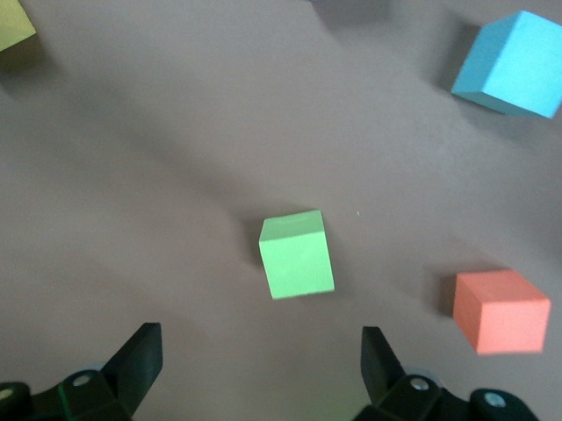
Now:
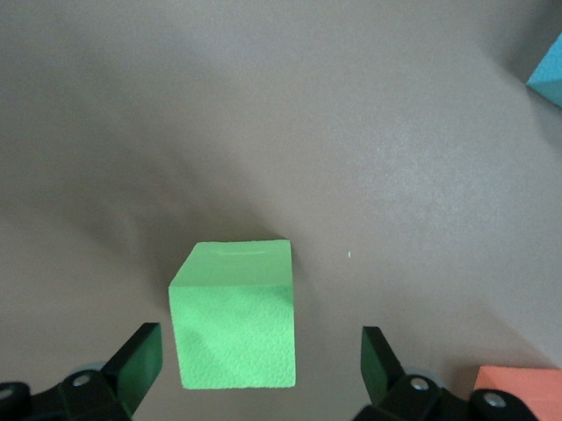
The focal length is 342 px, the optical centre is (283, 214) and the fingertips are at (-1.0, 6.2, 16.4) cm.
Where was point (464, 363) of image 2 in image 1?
[445, 272]
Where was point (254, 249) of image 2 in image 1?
[299, 217]
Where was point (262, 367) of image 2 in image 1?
[314, 280]
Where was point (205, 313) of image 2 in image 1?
[279, 253]
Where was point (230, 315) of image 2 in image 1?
[292, 253]
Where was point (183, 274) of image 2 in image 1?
[263, 234]
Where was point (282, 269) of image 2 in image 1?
[317, 226]
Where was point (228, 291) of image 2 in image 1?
[290, 240]
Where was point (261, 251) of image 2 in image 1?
[303, 218]
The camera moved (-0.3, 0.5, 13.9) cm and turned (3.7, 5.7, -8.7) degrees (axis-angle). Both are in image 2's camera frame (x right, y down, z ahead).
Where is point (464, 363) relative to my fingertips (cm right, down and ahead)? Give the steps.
Match in image 1: (445, 272)
Lens distortion: small
Corrected for the turn = (445, 272) rotated by (-3.7, -5.7, 8.7) degrees = (395, 313)
Disparity in x = 395 - 464 = -69 px
Pixels from centre = 395 - 283 = 112 px
Depth = (focal length * move right - pixels from centre * move ahead) / disparity = (342 * (-0.3) - 112 * 13.9) / (-69) = (-102.6 - 1556.8) / (-69) = -1659.4 / (-69) = 24.0 cm
Right of the camera ~ 12.8 cm
Down from the camera ~ 10.7 cm
From the fingertips = (right, down, depth) - fingertips = (12.8, 10.7, 24.0) - (-1.0, 6.2, 16.4) = (13.8, 4.5, 7.6) cm
Would the fingertips close on that exact spot? no
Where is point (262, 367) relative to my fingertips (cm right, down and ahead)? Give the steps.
Match in image 1: (314, 280)
Lens distortion: small
Corrected for the turn = (314, 280) rotated by (-3.7, -5.7, 8.7) degrees = (268, 304)
Disparity in y = 304 - 367 = -63 px
Pixels from centre = 304 - 214 = 90 px
Depth = (focal length * move down - pixels from centre * move ahead) / disparity = (342 * 0.5 - 90 * 13.9) / (-63) = (171 - 1251) / (-63) = -1080 / (-63) = 17.1 cm
Right of the camera = (x - centre x) * depth / focal length = (262 - 283) * 17.1 / 342 = -1.1 cm
Down from the camera = (y - centre y) * depth / focal length = (367 - 214) * 17.1 / 342 = 7.7 cm
From the fingertips = (right, down, depth) - fingertips = (-1.1, 7.7, 17.1) - (-1.0, 6.2, 16.4) = (-0.1, 1.5, 0.7) cm
Would the fingertips close on that exact spot? maybe
